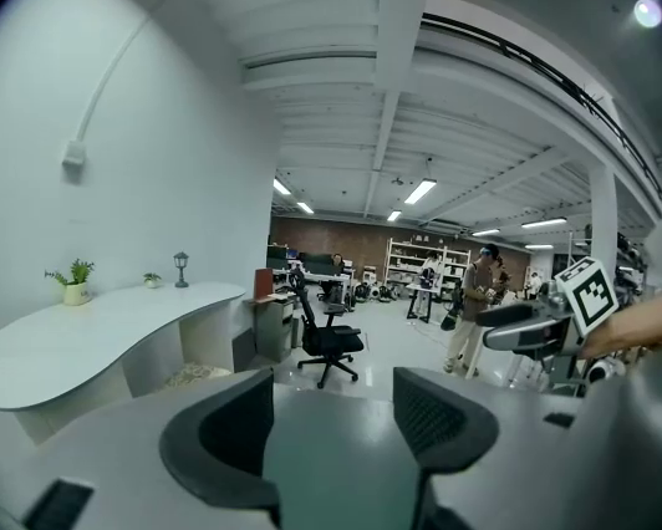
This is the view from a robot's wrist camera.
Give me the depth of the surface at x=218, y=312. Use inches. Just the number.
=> 34.4
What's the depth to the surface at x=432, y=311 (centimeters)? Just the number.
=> 475.7
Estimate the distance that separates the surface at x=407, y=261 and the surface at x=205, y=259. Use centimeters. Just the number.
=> 514.0
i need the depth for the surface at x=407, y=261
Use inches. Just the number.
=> 209.2
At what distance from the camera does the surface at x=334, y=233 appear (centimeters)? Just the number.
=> 537.0
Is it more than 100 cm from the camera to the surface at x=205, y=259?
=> Yes
